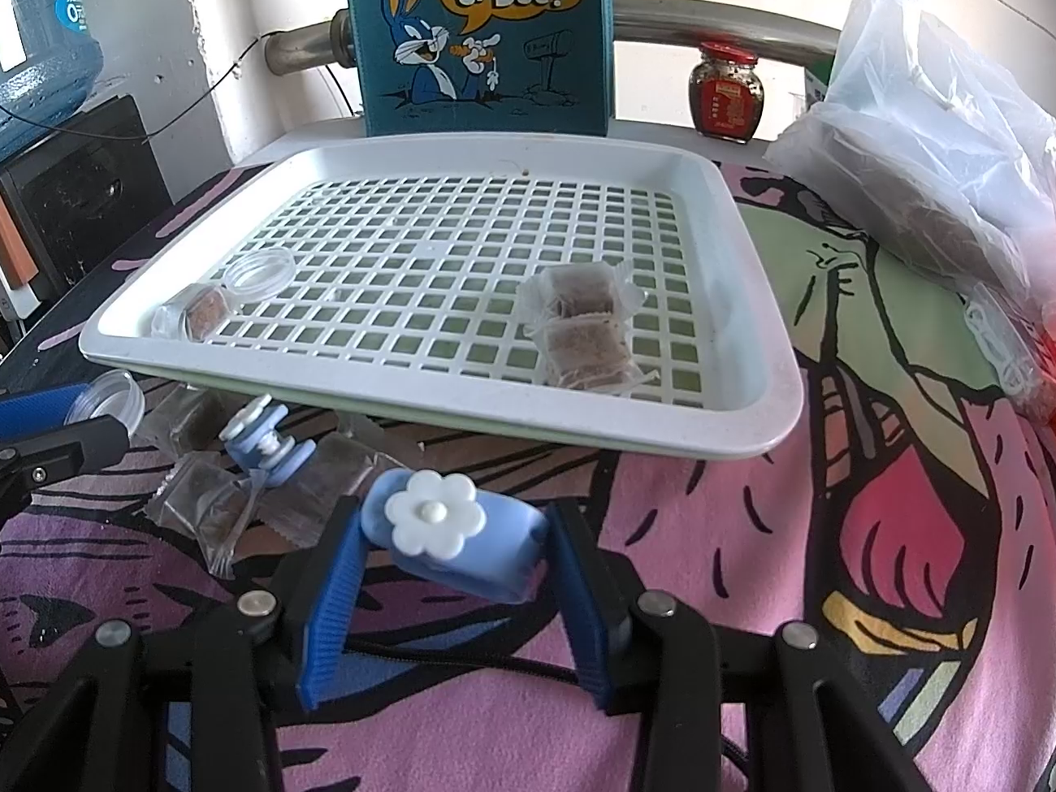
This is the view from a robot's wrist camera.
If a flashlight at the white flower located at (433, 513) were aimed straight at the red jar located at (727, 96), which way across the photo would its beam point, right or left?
Right.

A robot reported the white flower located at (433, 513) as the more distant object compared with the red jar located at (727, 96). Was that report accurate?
No.

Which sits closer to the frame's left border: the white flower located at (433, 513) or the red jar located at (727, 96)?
The white flower.

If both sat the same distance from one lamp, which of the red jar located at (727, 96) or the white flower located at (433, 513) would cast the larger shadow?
The red jar.

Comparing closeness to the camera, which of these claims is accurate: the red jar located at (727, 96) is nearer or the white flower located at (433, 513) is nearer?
The white flower is nearer.

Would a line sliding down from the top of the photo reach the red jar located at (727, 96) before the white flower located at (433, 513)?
Yes.

